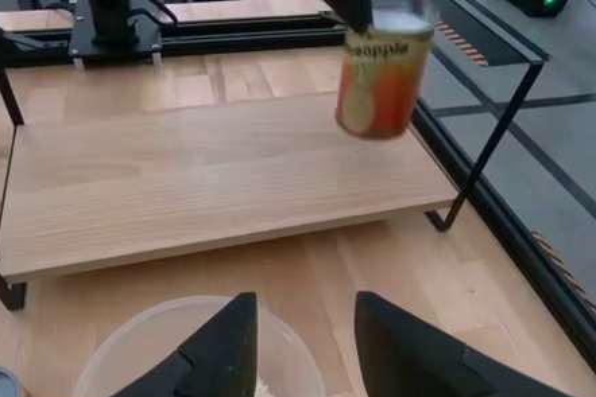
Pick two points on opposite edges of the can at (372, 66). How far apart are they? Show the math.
True span ≈ 6.1 cm
Edges: (343, 63), (422, 73)
Span in pixels = √((422 − 343)² + (73 − 63)²) = 80 px
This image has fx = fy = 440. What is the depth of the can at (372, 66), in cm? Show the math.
Depth = focal length × true span / span in pixels = 440 × 6.1 / 80 = 33.5 cm
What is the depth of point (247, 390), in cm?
8.4
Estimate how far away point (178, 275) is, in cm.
39.2
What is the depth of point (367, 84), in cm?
34.5
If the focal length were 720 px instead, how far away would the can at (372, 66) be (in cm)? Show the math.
Depth = focal length × true span / span in pixels = 720 × 6.1 / 80 = 54.9 cm
